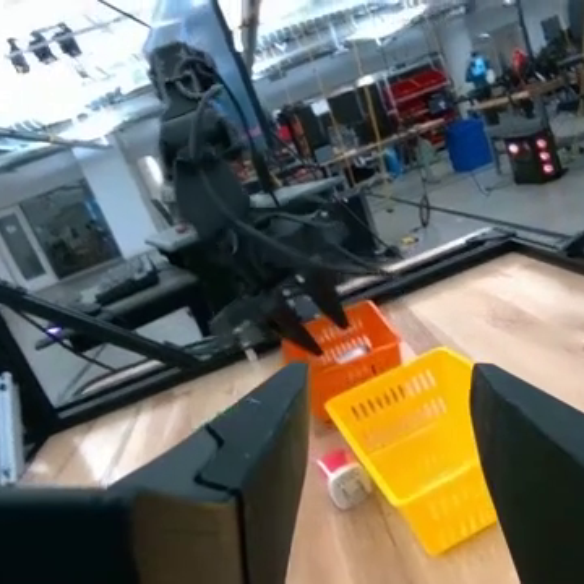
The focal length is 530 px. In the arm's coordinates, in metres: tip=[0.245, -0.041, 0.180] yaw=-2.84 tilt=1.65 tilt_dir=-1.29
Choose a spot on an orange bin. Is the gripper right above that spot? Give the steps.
Orange bin: at (364, 359)
Spot straight below the gripper: below the image
Error right in the image ≈ -0.038 m
Error up in the image ≈ 0.354 m
Image right, in the arm's axes = (cos(yaw), sin(yaw)) = (cos(-2.84), sin(-2.84)) = (-0.955, -0.297)
Image up, in the arm's axes = (-sin(yaw), cos(yaw)) = (0.297, -0.955)
Move = error right × image right + error up × image up = -0.038 × (-0.955, -0.297) + 0.354 × (0.297, -0.955) = (0.141, -0.327) m
New position = tip + move = (0.245, -0.041) + (0.141, -0.327) = (0.386, -0.368) m
Distance to move = √(0.141² + (-0.327)²) = 0.356 m
Lined up (within 0.02 m)? 0.356 ≥ 0.02, so no
